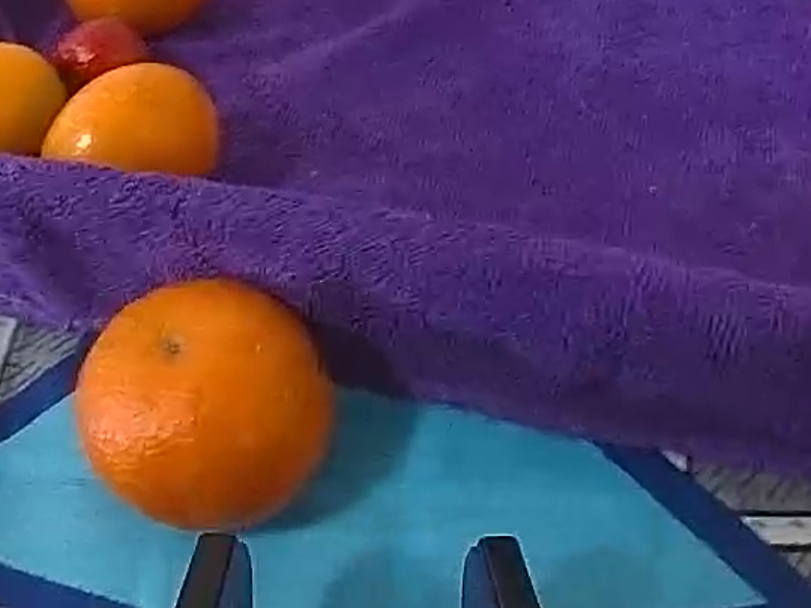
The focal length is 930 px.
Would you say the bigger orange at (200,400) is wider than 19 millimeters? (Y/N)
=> Y.
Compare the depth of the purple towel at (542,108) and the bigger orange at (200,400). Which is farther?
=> The purple towel.
